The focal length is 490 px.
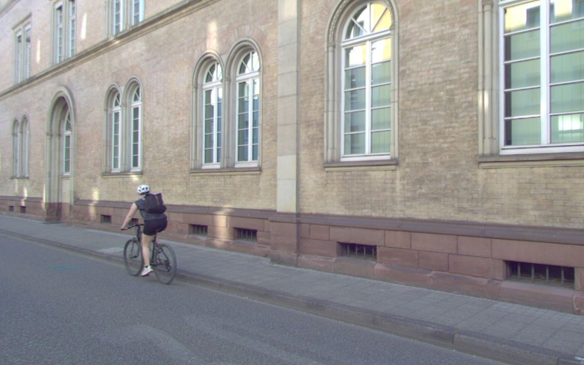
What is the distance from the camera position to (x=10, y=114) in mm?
24172

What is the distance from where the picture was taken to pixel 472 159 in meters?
6.35

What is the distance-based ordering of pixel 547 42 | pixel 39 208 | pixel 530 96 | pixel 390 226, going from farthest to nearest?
pixel 39 208 > pixel 390 226 > pixel 530 96 > pixel 547 42

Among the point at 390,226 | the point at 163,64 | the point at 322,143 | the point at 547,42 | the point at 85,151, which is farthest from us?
the point at 85,151

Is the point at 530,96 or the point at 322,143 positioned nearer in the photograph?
the point at 530,96

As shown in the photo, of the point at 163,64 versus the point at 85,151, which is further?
the point at 85,151

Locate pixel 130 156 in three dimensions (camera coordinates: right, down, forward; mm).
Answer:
(-4873, -771, 15169)

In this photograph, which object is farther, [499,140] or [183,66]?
[183,66]

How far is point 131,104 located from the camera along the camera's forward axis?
49.8ft

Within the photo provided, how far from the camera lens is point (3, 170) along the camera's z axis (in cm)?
2496

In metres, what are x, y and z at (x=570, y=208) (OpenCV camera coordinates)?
(3.25, 0.29, 5.50)

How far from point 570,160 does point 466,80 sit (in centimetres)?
170

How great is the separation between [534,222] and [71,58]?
17.7m

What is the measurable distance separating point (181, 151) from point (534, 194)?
890 centimetres

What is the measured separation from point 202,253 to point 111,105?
25.5 ft

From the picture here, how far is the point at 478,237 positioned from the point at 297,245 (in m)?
3.37

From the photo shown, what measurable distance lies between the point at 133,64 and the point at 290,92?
7515 mm

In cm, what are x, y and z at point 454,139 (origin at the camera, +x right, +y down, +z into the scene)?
(226, -58, 662)

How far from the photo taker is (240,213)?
10.6 metres

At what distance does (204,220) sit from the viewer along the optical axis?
11.6 m

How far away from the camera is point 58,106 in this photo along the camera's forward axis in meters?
19.7

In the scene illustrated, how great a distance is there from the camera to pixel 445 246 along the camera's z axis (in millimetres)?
6595

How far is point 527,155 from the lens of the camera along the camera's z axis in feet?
19.1
